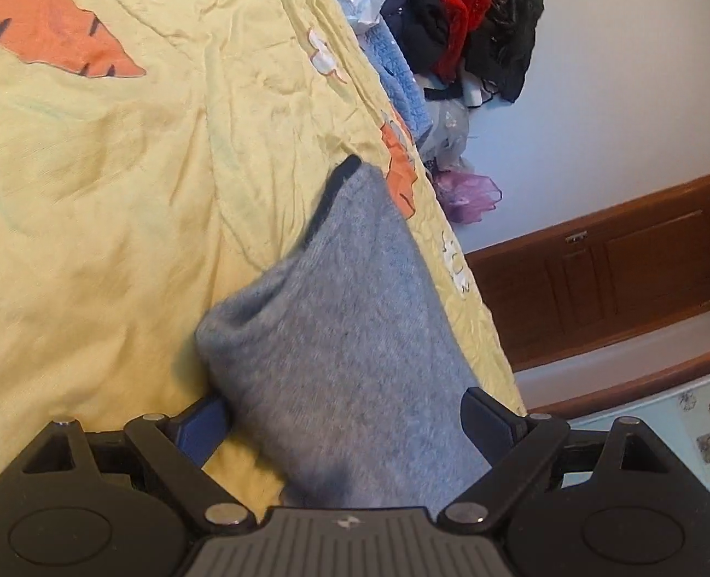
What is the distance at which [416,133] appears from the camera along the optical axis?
734mm

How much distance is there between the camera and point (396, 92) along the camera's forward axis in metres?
0.64

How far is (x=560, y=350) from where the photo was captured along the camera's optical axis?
2.48 meters

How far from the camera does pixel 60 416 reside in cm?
8.7

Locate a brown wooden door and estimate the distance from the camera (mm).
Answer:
(625,265), 2111 mm

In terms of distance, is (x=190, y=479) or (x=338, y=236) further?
(x=338, y=236)

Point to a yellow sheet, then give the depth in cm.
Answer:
[67,194], 10.3 cm

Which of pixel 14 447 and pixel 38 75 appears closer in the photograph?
pixel 14 447

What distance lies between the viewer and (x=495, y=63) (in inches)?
62.62

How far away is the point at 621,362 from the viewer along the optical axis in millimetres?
2194

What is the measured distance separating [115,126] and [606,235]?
2.51m

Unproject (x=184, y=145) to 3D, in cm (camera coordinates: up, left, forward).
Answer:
(6.2, 7.3, 15.8)

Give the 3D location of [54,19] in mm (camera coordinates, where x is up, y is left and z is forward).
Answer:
(106, 116, 100)

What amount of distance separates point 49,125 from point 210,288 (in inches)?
3.51

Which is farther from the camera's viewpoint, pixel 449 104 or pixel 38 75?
pixel 449 104

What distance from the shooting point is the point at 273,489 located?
14.9 cm

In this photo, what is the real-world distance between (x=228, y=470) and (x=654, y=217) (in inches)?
102.50

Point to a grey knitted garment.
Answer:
[345,326]

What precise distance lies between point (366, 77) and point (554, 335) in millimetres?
2435

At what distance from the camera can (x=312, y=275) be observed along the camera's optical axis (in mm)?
201
